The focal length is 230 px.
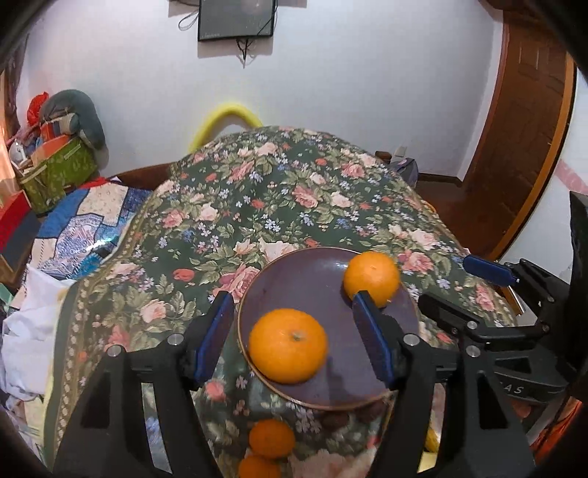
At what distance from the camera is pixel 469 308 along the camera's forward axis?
0.250 meters

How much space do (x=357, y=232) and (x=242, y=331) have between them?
238 millimetres

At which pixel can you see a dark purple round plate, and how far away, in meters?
(312, 279), 0.267 meters

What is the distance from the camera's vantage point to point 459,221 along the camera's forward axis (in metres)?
1.440

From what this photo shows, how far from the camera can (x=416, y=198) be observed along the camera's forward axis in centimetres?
49.6

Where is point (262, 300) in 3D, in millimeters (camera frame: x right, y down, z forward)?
(-35, 68, 237)

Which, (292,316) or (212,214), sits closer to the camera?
(292,316)

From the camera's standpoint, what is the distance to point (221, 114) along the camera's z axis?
3.655 feet

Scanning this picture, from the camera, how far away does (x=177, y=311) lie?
213 millimetres

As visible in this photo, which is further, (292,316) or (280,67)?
(280,67)

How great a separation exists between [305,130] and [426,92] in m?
1.357

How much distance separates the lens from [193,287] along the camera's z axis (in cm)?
24.6

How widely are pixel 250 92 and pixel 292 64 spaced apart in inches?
11.58

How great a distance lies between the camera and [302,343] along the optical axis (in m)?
0.162

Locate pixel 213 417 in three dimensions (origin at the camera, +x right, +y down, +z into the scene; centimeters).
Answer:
(-7.2, 15.8, 14.3)

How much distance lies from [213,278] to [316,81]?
4.277ft

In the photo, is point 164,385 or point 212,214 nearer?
point 164,385

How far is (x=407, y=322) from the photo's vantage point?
218 millimetres
